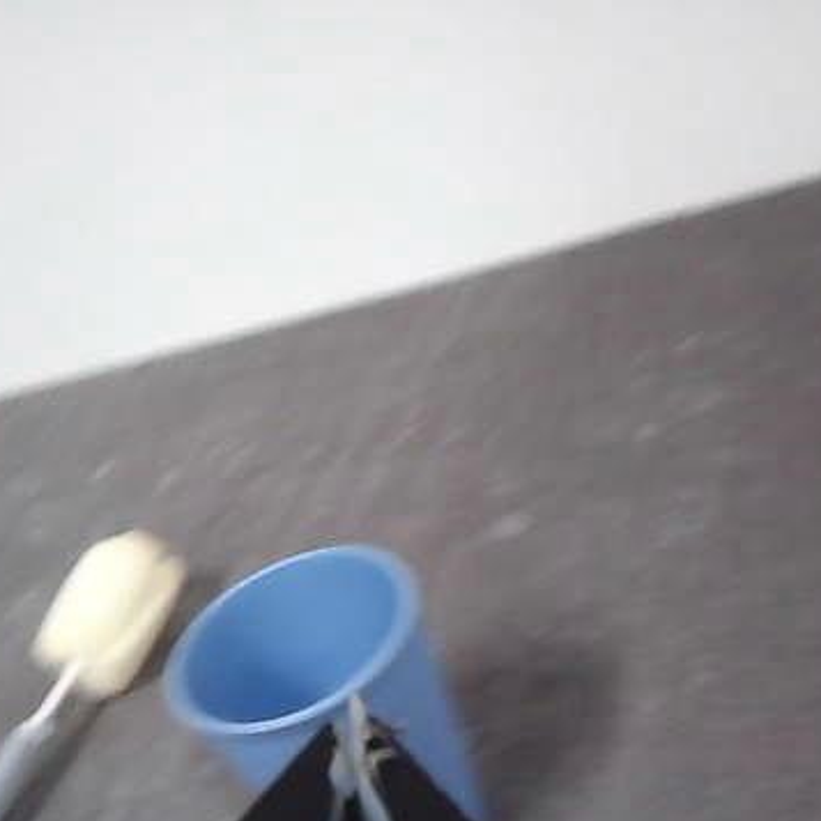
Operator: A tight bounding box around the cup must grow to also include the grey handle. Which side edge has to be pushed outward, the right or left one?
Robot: left
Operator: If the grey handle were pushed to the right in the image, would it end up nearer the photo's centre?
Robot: yes
